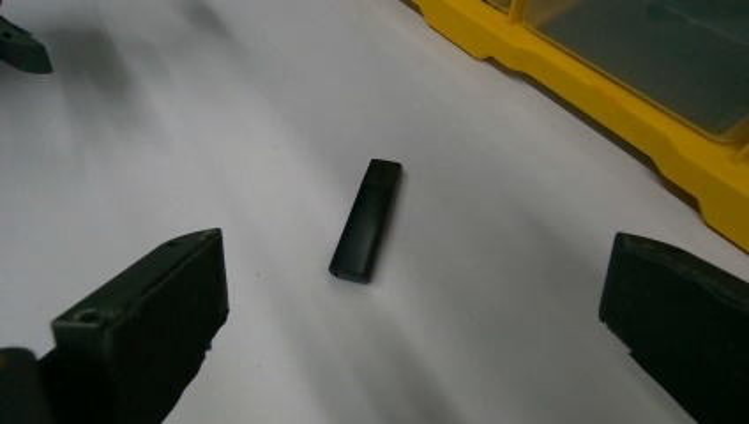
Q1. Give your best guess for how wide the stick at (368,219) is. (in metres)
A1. approximately 0.017 metres

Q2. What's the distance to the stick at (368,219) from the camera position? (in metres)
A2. approximately 0.170 metres

